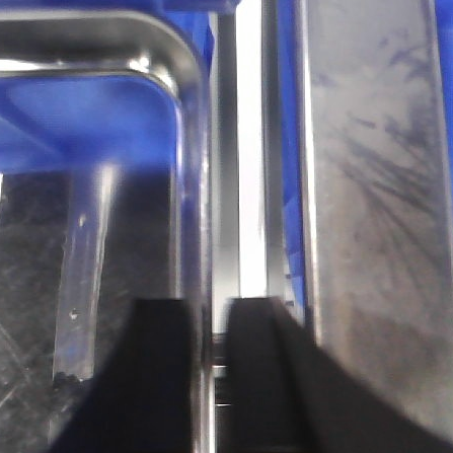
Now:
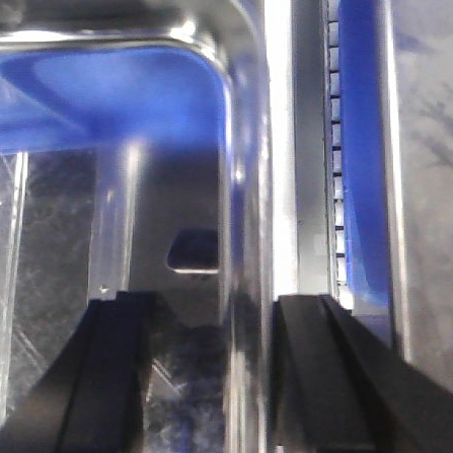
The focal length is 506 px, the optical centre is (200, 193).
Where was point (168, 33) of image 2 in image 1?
[127, 65]
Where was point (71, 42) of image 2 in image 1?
[42, 73]
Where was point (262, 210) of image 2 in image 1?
[202, 215]
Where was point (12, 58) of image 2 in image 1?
out of view
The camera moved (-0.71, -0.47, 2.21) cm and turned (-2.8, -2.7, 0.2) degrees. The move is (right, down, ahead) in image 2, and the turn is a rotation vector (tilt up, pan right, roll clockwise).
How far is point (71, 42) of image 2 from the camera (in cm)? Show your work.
Same point in image 1: (42, 73)
Lens distortion: small
Without the rotation = (42, 73) rotated by (2.8, 2.7, -0.2) degrees = (66, 49)
Disparity in y = 49 - 42 = 7 px, too small to triangulate
Depth by eye ≈ 12.0 cm
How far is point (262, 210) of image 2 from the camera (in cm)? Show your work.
Same point in image 1: (202, 215)
Lens distortion: small
Without the rotation = (202, 215) rotated by (2.8, 2.7, -0.2) degrees = (226, 190)
Disparity in x = 226 - 262 = -36 px
Pixels from centre = 226 - 200 = 26 px
Depth = (focal length × move right - pixels from centre × move ahead) / disparity = (506 × (-0.71) - 26 × 2.21) / (-36) = (-359.26 - 57.46) / (-36) = -416.72 / (-36) = 11.6 cm
